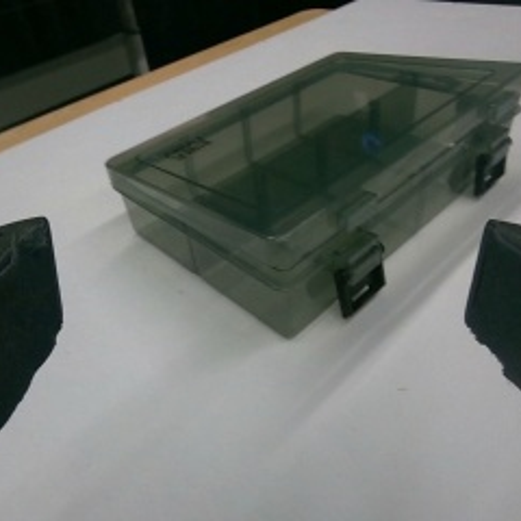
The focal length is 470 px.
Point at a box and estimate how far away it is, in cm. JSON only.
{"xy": [278, 192], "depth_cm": 25.6}
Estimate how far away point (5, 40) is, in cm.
166.1
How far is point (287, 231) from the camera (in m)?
0.170
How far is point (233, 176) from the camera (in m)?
0.312
